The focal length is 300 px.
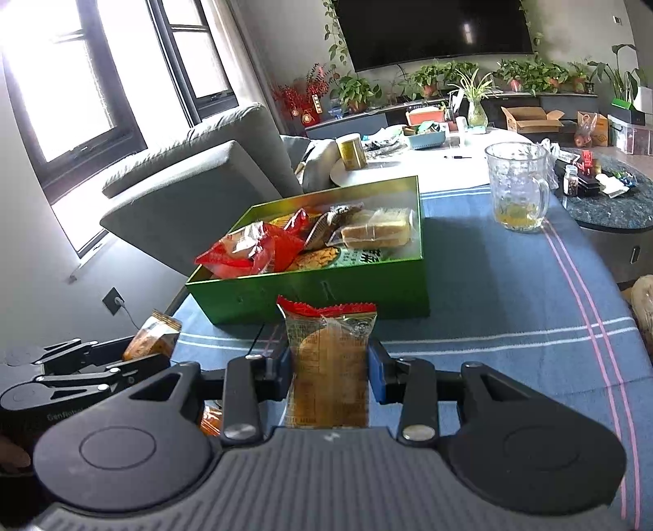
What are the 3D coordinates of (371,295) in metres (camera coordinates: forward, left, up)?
(0.276, -0.038, -0.022)

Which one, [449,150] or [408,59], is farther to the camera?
[408,59]

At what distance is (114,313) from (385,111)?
7.224ft

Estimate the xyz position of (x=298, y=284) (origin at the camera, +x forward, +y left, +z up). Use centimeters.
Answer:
(28.8, 3.0, -1.2)

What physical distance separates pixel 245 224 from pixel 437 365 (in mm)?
354

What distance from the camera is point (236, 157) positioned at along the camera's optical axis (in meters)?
0.58

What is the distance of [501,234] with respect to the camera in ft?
1.11

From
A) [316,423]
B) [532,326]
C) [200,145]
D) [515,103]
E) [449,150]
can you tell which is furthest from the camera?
[515,103]

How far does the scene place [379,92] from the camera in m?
2.10

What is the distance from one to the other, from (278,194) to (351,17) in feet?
6.96

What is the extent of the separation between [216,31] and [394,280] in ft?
8.32

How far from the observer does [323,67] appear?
2.02 metres

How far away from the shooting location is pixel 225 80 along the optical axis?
198.0cm

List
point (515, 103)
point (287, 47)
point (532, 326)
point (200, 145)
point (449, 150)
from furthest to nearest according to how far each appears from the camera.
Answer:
1. point (287, 47)
2. point (515, 103)
3. point (449, 150)
4. point (200, 145)
5. point (532, 326)

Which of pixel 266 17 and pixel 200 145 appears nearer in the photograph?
pixel 200 145

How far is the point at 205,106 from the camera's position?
177.4 centimetres

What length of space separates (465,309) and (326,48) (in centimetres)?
255.0

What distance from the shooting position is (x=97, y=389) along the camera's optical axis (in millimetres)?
127

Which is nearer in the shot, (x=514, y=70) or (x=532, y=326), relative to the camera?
(x=532, y=326)

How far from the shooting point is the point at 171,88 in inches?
59.12

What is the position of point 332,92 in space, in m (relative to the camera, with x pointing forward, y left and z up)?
(2.174, -0.023, 1.460)

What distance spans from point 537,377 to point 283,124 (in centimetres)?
254.0

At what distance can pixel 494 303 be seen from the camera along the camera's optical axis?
0.26 metres
